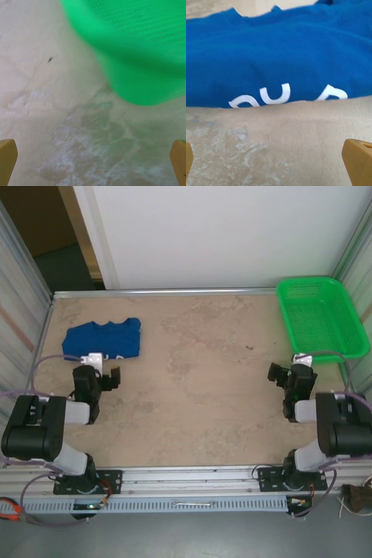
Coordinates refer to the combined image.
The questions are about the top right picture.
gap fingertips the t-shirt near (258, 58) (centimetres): 8.1
